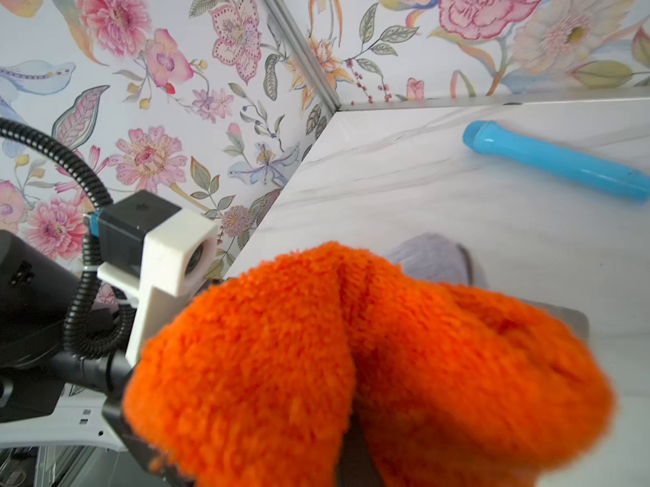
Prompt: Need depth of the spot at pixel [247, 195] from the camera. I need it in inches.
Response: 30.3

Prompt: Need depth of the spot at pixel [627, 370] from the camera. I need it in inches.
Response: 11.3

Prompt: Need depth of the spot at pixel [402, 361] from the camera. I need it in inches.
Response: 2.9

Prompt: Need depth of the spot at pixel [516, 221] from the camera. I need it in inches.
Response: 15.7

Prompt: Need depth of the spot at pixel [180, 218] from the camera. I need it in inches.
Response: 4.7

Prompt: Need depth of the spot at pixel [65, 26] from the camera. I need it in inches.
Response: 17.3

